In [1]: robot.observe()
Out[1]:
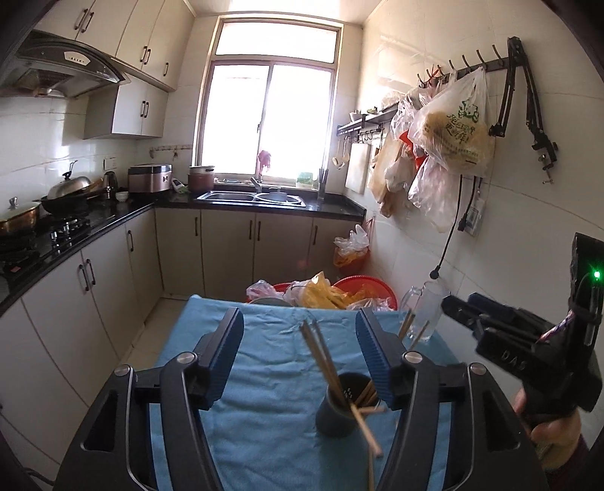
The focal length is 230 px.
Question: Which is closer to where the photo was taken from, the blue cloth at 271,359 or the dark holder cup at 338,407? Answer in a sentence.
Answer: The dark holder cup is the nearer one.

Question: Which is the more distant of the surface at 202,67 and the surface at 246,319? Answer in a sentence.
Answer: The surface at 202,67 is farther.

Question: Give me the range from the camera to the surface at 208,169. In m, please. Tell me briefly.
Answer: Looks like 1.62 m.

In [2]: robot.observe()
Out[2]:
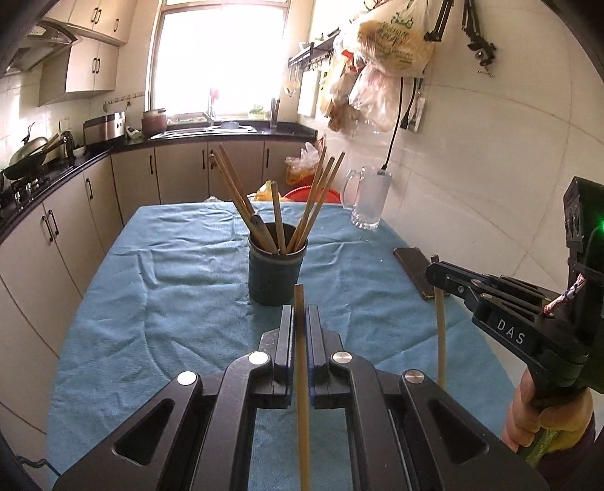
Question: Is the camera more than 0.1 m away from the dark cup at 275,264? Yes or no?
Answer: Yes.

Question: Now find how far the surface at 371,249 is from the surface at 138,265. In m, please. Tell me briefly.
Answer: Just about 0.49 m.

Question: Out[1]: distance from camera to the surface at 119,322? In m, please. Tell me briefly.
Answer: Roughly 0.96 m.

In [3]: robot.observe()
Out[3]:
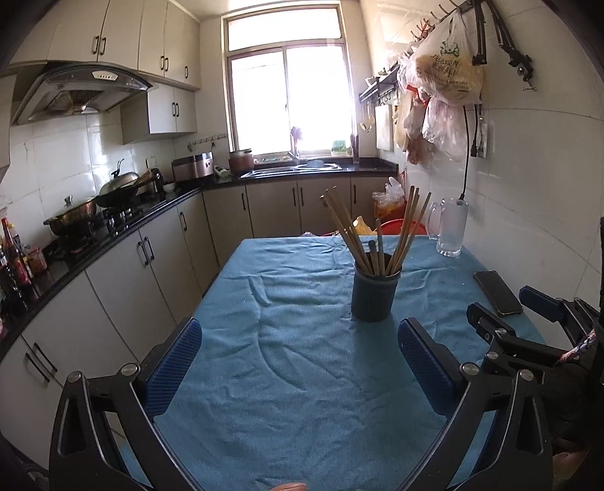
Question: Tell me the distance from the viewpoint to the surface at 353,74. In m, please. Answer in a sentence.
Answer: It's about 1.57 m away.

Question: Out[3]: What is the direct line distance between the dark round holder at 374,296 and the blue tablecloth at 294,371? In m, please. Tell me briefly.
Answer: Around 0.17 m, point to point.

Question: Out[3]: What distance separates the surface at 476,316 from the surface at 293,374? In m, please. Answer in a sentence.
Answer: They're about 0.25 m apart.

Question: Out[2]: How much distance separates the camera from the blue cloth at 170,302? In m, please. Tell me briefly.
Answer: Roughly 0.31 m from the viewpoint.

